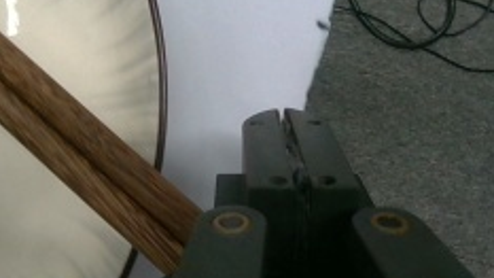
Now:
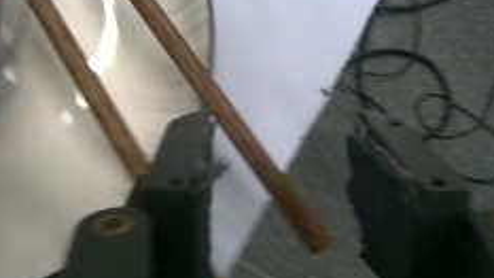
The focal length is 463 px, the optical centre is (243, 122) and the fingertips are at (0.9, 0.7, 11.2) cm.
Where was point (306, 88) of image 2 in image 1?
[302, 27]
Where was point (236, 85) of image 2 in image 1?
[214, 44]
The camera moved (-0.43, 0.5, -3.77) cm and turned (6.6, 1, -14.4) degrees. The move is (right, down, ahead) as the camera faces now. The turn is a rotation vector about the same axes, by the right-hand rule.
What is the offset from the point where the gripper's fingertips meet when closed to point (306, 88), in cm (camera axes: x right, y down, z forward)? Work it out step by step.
Match in image 1: (302, 27)
Lens distortion: small
With the camera's turn undone = (302, 27) rotated by (-6.6, -1, 14.4) degrees = (308, 97)
Parallax in y = 97 - 88 = 9 px, too small to triangulate
Estimated depth ≈ 18.2 cm
Right of the camera = (x - centre x) * depth / focal length = (306 - 243) * 18.2 / 463 = 2.5 cm
Down from the camera = (y - centre y) * depth / focal length = (88 - 122) * 18.2 / 463 = -1.3 cm
From the fingertips = (right, down, depth) - fingertips = (2.5, -1.3, 18.2) - (0.9, 0.7, 11.2) = (1.6, -2.0, 7.0) cm
Between the fingers? no
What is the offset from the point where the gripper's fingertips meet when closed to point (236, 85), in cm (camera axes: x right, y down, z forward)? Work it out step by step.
Match in image 1: (214, 44)
Lens distortion: small
With the camera's turn undone = (214, 44) rotated by (-6.6, -1, 14.4) degrees = (220, 92)
Parallax in x = 220 - 236 = -16 px
Pixels from centre = 220 - 243 = -23 px
Depth = (focal length * move right - pixels from centre * move ahead) / parallax = (463 * (-0.43) - (-23) * (-3.77)) / (-16) = (-199.09 - 86.71) / (-16) = -285.8 / (-16) = 17.9 cm
Right of the camera = (x - centre x) * depth / focal length = (236 - 243) * 17.9 / 463 = -0.3 cm
Down from the camera = (y - centre y) * depth / focal length = (85 - 122) * 17.9 / 463 = -1.4 cm
From the fingertips = (right, down, depth) - fingertips = (-0.3, -1.4, 17.9) - (0.9, 0.7, 11.2) = (-1.2, -2.1, 6.7) cm
Between the fingers? no
